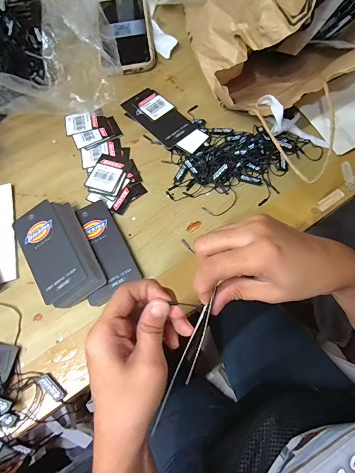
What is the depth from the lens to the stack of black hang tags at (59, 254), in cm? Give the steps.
Edges: (35, 205), (81, 301)
Actual span across the line of sight ≈ 11.3 cm
Span in the image = √((81 - 35)² + (301 - 205)²) = 106 px
Focal length ≈ 300 px
Depth = focal length · actual span / span in the image = 300 · 11.3 / 106 = 32.0 cm
